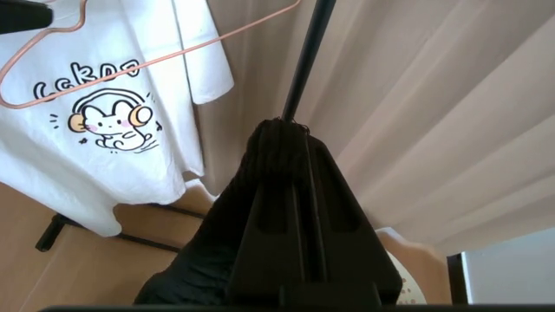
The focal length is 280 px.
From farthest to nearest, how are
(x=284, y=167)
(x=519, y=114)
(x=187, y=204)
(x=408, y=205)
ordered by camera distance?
1. (x=187, y=204)
2. (x=408, y=205)
3. (x=519, y=114)
4. (x=284, y=167)

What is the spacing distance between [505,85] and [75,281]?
1.406 metres

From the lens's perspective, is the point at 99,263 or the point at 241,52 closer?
the point at 241,52

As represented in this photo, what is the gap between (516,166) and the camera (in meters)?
0.733

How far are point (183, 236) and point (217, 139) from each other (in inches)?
20.18

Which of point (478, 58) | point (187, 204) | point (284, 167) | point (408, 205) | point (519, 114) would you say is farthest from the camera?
point (187, 204)

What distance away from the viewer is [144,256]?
1.109 meters

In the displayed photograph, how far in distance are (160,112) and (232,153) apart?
0.449 metres

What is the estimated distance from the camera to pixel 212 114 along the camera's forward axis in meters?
0.789

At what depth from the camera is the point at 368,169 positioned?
0.903m

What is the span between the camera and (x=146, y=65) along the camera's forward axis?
520 mm

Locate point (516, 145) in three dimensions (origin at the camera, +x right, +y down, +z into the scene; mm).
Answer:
(565, -26, 663)

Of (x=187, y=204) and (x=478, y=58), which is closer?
(x=478, y=58)

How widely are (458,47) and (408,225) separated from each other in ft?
2.998

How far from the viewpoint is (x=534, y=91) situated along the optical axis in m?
0.532

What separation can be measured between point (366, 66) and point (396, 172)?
38.6cm

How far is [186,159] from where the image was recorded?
85.2 centimetres

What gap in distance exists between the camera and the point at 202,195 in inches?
50.65

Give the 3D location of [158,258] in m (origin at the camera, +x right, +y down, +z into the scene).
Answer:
(-0.472, 0.406, 1.114)

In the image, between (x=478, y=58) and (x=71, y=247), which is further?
(x=71, y=247)

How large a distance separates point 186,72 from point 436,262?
4.543ft

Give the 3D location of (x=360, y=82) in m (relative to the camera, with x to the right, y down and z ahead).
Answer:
(0.185, -0.164, 0.629)

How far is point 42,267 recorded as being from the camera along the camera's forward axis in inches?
40.35
